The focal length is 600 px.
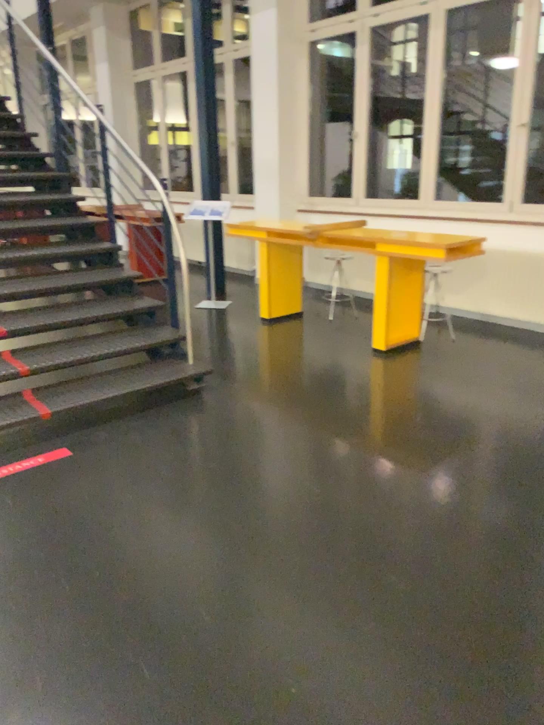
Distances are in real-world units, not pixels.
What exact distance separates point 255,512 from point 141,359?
1.79 meters

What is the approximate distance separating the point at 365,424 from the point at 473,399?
779mm

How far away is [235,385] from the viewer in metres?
3.97

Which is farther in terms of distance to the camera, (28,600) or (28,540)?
(28,540)

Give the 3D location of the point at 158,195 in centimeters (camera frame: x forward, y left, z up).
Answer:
(387, 73, 103)

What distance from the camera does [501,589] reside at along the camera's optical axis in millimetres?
2061

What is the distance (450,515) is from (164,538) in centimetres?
118

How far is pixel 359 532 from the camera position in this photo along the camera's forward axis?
2385 mm

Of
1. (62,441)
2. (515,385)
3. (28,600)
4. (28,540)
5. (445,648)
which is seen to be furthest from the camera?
(515,385)

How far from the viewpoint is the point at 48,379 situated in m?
3.56

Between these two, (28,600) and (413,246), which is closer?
(28,600)

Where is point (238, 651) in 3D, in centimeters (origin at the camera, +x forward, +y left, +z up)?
(182, 10, -90)

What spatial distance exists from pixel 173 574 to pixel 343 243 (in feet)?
10.3

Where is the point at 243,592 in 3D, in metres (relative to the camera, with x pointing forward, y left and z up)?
(2.07, 0.09, -0.82)

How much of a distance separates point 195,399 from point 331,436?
3.26 ft

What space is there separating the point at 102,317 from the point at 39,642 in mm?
2519

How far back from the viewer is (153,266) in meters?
4.41

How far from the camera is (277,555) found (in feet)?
7.42

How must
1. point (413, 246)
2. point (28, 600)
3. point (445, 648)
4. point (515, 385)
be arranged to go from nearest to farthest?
point (445, 648)
point (28, 600)
point (515, 385)
point (413, 246)

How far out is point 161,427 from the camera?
11.2 ft

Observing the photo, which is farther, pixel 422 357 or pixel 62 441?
pixel 422 357

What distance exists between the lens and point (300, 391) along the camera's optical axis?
3.85m

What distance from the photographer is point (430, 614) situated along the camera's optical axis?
195 centimetres
